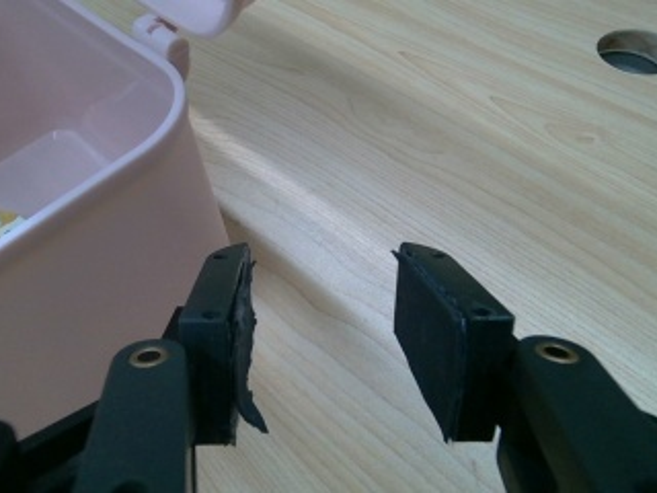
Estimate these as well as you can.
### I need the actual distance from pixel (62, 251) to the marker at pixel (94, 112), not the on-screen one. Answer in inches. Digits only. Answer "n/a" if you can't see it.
n/a

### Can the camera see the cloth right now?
no

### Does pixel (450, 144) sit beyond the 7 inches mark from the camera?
yes

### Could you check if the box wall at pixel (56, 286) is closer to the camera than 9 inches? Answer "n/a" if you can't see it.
yes

